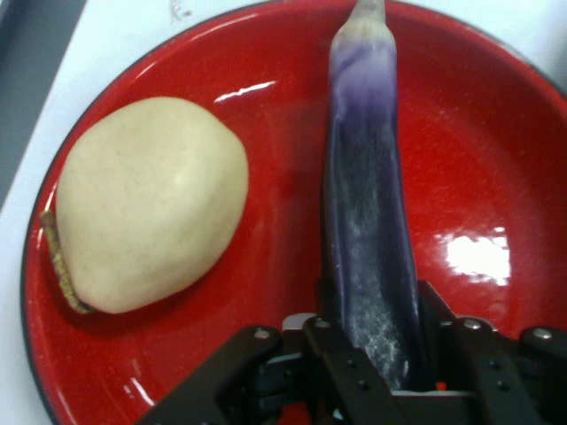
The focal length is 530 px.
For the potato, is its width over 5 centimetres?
Yes.
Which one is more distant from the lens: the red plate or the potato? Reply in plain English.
It would be the red plate.
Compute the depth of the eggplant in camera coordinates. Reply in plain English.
Close to 18.1 centimetres.
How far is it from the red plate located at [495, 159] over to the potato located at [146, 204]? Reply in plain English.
That's roughly 16.2 centimetres.
